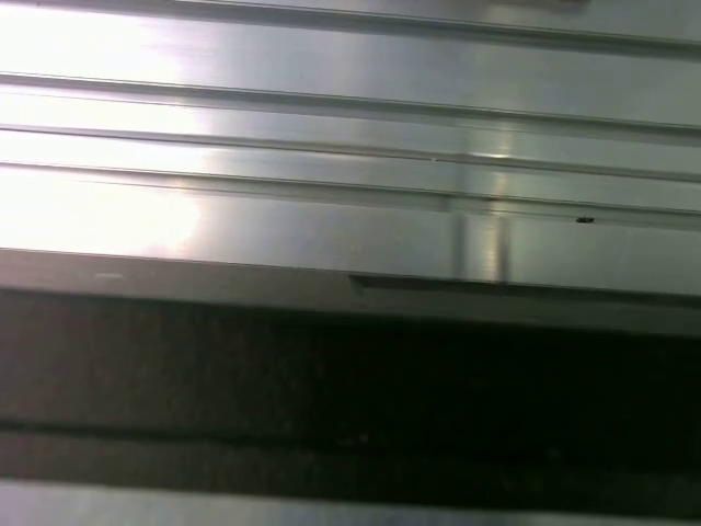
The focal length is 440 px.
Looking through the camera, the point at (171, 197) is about 20.9 cm away.
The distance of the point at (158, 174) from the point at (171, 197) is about 1.2 cm.
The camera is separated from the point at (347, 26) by 19.8 cm.
